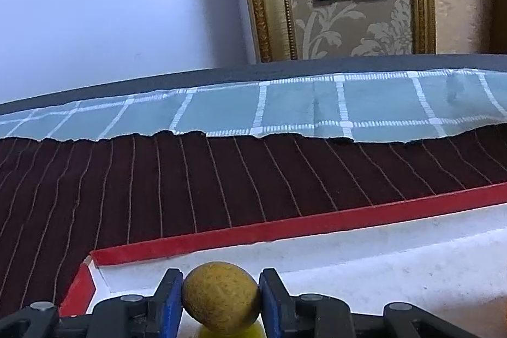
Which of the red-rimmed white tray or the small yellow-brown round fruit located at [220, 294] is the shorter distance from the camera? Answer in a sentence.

The small yellow-brown round fruit is the nearer one.

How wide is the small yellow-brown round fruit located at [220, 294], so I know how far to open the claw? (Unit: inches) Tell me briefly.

1.1 inches wide.

